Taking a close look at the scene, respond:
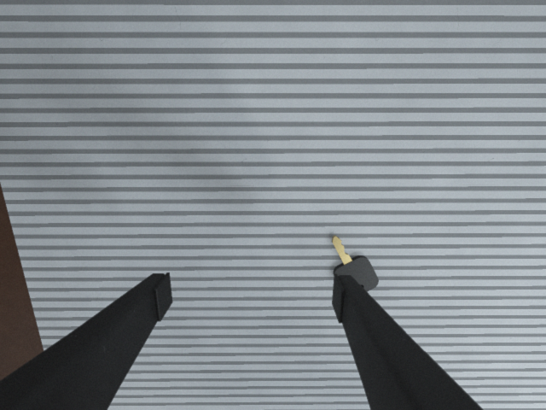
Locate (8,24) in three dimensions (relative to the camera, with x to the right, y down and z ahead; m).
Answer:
(-0.152, -0.104, 0.145)

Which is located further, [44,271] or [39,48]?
[44,271]

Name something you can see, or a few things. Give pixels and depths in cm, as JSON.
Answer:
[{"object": "key", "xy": [355, 266], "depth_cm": 17.8}]

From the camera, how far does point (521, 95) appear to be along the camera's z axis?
15.5cm

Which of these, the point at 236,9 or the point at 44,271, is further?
the point at 44,271

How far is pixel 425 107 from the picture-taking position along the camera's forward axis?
0.157 metres

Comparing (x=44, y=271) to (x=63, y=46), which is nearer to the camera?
(x=63, y=46)

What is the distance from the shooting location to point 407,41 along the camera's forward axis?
0.148 metres

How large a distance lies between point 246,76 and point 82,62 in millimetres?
98

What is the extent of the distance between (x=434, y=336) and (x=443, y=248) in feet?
0.240

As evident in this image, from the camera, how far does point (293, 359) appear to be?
0.201 metres

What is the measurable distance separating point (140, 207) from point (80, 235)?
4.8cm

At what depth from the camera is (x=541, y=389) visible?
0.209 metres

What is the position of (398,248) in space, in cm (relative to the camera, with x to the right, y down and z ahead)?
(8.9, 3.1, 17.9)

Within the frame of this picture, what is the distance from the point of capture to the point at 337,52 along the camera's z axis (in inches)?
5.87

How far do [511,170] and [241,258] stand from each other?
0.190 metres

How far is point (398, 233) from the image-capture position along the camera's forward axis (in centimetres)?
17.6

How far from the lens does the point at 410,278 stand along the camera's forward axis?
18.5 cm
